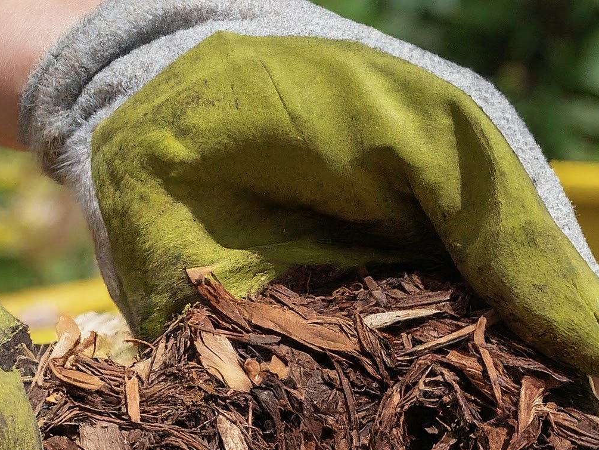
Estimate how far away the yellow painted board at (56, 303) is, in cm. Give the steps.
Endpoints: (0, 295), (117, 309)
Real size ~ 5.3 cm
Apparent size = sqrt((117 - 0)**2 + (309 - 295)**2) = 118 px
Focal length ~ 1820 px
Distance = focal length * real size / apparent size = 1820 * 5.3 / 118 = 81.7 cm
